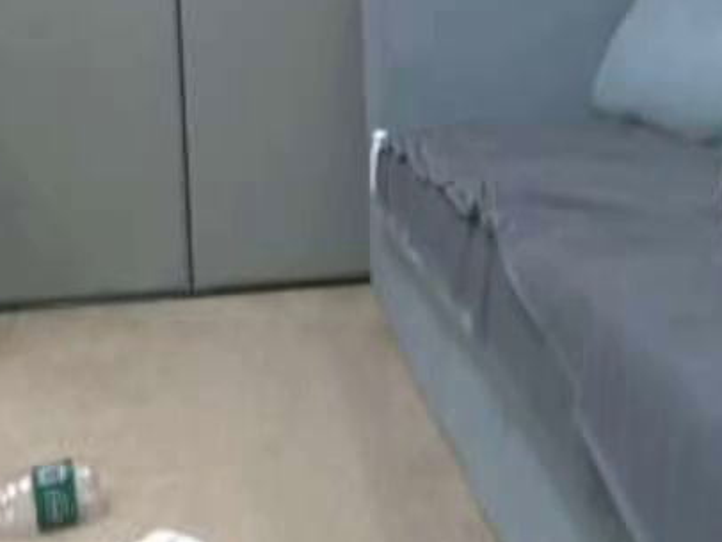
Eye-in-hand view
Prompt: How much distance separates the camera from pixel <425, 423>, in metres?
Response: roughly 1.238 m

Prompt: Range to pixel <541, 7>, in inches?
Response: roughly 62.9 in

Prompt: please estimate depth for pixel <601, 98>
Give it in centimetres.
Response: roughly 142.8 cm

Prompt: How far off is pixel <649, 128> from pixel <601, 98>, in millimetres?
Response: roughly 135 mm

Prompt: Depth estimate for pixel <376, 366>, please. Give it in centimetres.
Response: roughly 143.2 cm

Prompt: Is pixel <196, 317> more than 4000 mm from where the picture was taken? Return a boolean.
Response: false

